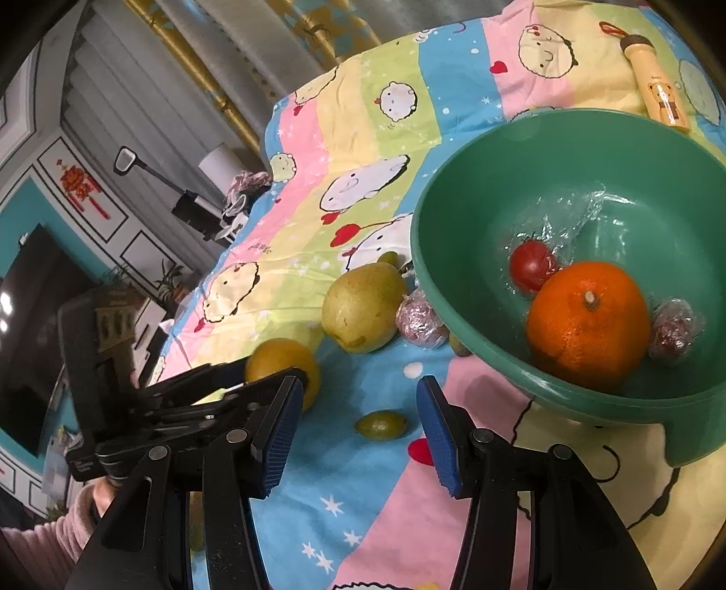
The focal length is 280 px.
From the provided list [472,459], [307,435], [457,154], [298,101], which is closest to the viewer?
[472,459]

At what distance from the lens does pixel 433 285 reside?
10.3 centimetres

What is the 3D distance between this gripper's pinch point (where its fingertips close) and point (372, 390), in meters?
0.054

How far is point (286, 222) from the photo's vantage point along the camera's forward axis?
1.570 feet

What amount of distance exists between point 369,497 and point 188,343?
409 mm

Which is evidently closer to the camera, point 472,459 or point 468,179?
point 472,459

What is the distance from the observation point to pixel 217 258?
6.109 ft

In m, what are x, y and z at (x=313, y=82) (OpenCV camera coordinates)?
(-0.109, -0.523, 0.479)

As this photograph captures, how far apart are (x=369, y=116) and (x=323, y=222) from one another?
0.815ft

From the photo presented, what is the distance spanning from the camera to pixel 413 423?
0.492ft

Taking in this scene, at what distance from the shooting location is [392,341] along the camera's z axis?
0.644 ft

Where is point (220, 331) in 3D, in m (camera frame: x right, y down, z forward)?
(-0.203, 0.030, 0.369)

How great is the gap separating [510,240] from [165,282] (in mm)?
2533

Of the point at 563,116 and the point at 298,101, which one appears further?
the point at 298,101

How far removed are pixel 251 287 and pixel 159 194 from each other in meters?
1.764

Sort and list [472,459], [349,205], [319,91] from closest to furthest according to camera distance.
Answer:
[472,459], [349,205], [319,91]

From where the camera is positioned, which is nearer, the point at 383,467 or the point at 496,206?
the point at 383,467

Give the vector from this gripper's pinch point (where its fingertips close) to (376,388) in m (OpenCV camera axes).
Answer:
(0.009, 0.015, 0.050)

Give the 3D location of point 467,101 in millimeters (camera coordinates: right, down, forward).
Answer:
(169, -331, 329)

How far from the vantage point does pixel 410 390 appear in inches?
6.51

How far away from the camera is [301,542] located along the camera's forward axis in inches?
5.01

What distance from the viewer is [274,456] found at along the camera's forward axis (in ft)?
0.252

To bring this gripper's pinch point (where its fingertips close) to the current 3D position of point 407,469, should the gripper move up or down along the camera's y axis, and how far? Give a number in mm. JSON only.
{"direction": "down", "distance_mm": 50}

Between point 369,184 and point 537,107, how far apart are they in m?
0.298

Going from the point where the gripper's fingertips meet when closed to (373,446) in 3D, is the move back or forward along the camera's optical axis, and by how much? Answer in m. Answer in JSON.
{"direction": "forward", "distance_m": 0.024}

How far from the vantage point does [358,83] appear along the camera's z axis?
399mm

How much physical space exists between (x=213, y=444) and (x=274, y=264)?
0.348m
